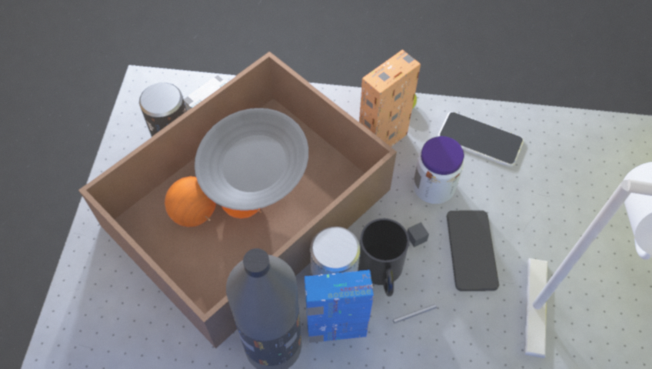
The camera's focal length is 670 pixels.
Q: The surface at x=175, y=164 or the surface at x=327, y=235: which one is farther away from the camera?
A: The surface at x=175, y=164 is the farther one.
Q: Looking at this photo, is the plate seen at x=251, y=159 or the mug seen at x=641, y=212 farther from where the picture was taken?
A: That's the plate.
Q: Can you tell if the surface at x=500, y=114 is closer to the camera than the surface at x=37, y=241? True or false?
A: true
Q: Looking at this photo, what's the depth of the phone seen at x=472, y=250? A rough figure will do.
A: Its depth is about 111 centimeters.
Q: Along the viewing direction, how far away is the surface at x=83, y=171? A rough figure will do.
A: Roughly 203 centimeters from the viewpoint.
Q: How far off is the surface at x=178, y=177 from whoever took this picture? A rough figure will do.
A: Depth: 118 centimeters.
